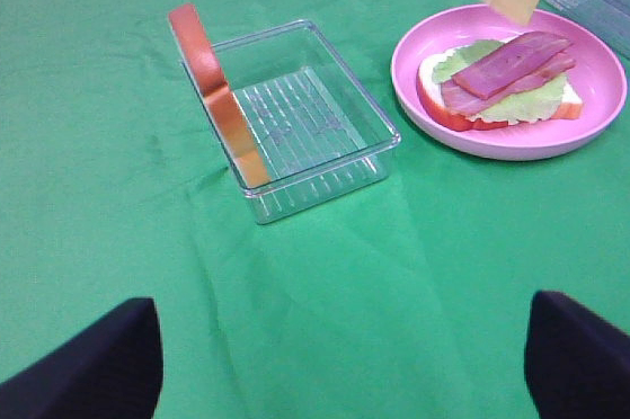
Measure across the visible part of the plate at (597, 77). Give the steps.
Real span ≈ 20.7 cm
Opposite edges: (391, 72), (626, 95)
Span in the image = √((626 − 391)² + (95 − 72)²) = 236 px
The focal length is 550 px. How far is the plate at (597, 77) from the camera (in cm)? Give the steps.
Distance from the camera = focal length × real span / span in the image = 550 × 20.7 / 236 = 48.2 cm
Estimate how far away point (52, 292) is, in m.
0.412
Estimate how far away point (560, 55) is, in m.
0.519
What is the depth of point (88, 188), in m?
0.477
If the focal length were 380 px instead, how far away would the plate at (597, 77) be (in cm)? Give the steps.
Distance from the camera = focal length × real span / span in the image = 380 × 20.7 / 236 = 33.3 cm
